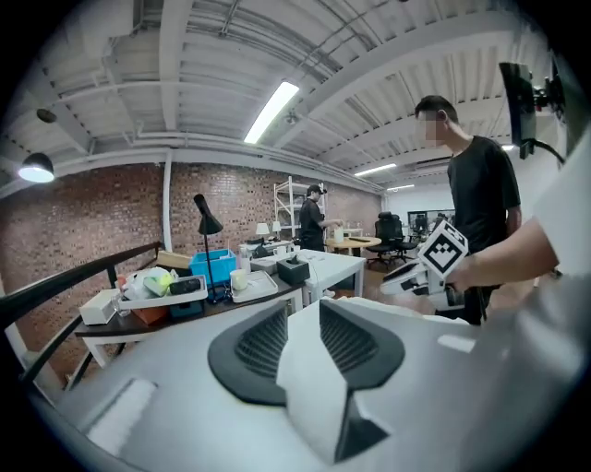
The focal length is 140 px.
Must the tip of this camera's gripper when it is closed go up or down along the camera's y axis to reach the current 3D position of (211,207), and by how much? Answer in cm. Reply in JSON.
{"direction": "up", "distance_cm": 51.6}

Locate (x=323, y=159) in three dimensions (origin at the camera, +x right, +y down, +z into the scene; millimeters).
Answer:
(680, -2025, 3591)

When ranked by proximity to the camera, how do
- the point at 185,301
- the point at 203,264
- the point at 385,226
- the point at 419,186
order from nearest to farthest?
1. the point at 185,301
2. the point at 203,264
3. the point at 385,226
4. the point at 419,186

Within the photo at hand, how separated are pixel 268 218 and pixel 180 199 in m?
1.764

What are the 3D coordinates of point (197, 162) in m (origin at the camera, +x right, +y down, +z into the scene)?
(-1.896, -1.309, 2.105)

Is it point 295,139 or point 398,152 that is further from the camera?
point 398,152

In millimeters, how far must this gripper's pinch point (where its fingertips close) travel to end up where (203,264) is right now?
886

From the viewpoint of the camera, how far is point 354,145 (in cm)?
250.7

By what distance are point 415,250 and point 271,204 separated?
4303 millimetres

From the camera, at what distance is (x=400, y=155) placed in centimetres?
328.3

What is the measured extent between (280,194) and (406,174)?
459.7 centimetres

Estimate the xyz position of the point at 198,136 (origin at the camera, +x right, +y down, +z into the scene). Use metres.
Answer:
(-1.593, -1.519, 1.662)

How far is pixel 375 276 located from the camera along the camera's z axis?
2435 millimetres

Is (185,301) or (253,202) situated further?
(253,202)

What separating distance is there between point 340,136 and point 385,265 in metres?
2.830

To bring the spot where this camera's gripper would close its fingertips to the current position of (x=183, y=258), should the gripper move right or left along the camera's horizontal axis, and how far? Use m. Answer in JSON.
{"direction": "left", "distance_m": 0.769}

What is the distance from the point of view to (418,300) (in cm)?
143.5

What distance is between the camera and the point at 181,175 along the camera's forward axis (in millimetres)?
1970

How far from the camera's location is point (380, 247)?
109.56 inches

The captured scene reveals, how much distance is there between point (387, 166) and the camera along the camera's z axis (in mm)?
3029

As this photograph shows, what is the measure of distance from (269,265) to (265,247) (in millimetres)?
1192

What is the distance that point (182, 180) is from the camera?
78.22 inches

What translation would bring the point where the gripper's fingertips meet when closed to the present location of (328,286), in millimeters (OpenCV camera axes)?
(170, 274, 703)

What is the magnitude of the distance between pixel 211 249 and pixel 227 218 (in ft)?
2.140

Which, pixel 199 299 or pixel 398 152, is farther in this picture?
pixel 398 152

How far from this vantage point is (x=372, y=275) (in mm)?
2488

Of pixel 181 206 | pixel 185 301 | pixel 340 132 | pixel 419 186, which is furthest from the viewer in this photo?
pixel 419 186
